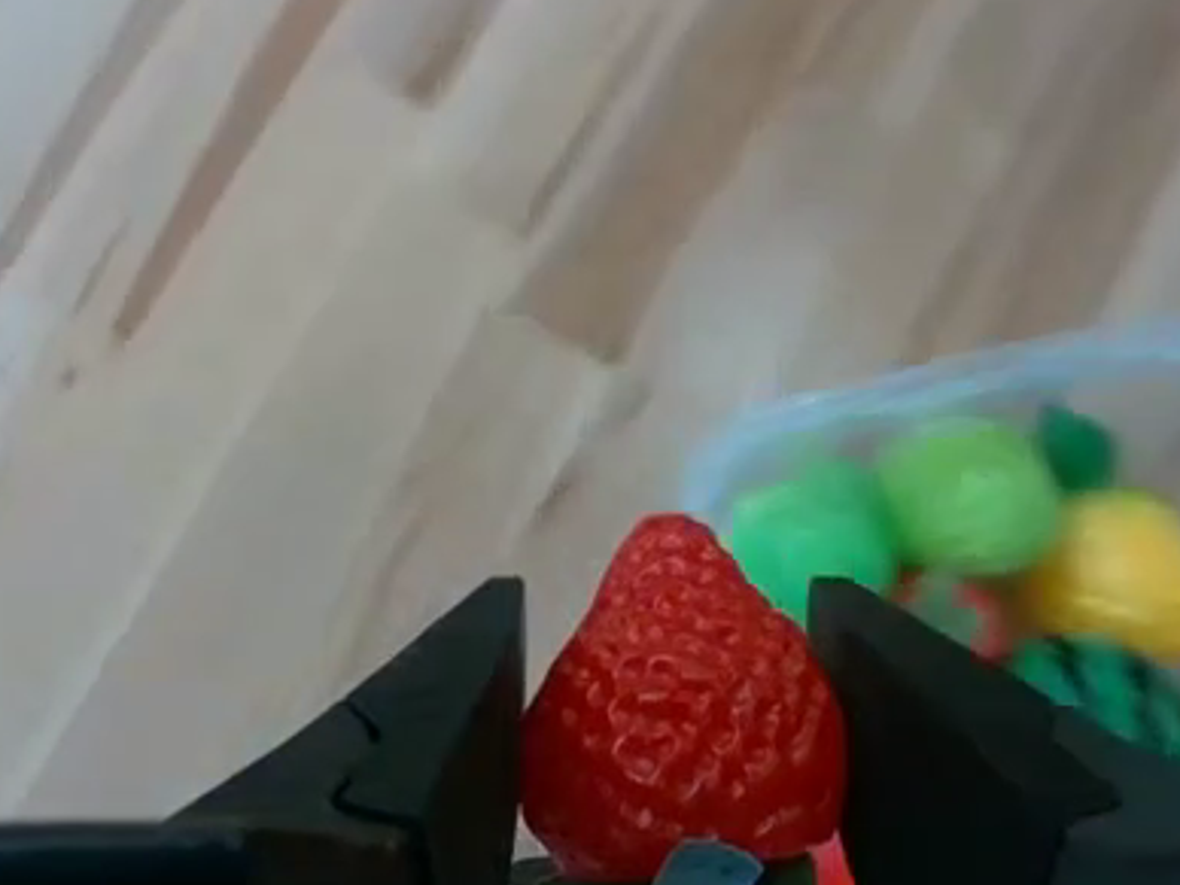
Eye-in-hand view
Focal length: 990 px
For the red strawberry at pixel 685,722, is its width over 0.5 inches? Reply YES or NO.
YES.
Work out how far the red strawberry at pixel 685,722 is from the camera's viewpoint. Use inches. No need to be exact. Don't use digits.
Three inches.
